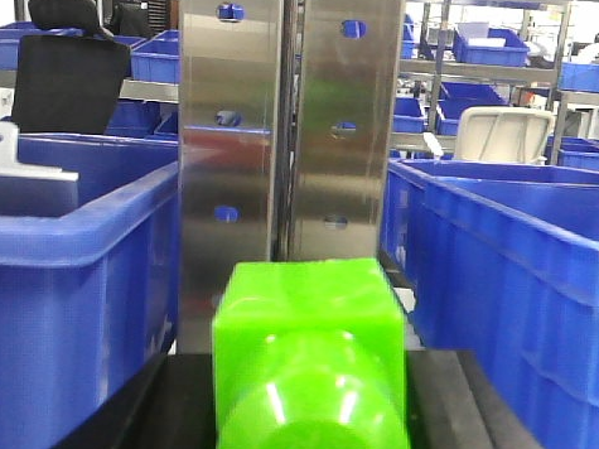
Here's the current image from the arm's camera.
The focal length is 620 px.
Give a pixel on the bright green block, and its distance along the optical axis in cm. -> (x=309, y=425), 8.2 cm
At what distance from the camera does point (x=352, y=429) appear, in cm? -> 8.3
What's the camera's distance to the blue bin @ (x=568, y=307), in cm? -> 32.2
